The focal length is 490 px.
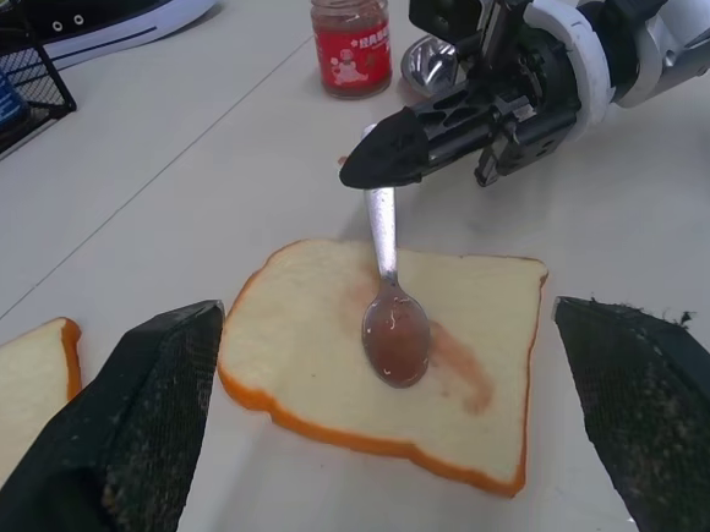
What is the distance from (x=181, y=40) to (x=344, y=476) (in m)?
0.502

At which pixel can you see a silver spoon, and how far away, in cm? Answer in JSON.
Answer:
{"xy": [389, 310], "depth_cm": 21.8}

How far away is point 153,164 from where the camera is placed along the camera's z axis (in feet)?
1.175

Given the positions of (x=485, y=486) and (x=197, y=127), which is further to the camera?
(x=197, y=127)

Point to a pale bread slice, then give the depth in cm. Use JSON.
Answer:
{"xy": [448, 367], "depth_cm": 20.6}

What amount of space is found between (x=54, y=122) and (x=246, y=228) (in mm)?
261

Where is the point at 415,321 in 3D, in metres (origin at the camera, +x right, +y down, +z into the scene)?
(0.026, 0.024, 0.213)

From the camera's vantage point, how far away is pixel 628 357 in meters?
0.076

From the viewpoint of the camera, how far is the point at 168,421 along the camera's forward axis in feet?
0.234

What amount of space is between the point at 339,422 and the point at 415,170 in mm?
117

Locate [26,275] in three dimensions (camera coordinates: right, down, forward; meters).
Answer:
(-0.200, 0.006, 0.290)

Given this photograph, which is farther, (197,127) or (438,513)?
(197,127)

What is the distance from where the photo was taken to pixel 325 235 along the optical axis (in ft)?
0.918

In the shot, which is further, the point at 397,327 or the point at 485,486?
the point at 397,327

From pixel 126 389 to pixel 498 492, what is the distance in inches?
6.14

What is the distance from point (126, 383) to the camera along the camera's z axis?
0.065 m

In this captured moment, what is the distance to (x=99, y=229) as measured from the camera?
31.2 centimetres

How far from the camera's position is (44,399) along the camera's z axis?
212mm

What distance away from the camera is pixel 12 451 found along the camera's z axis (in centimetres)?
19.7
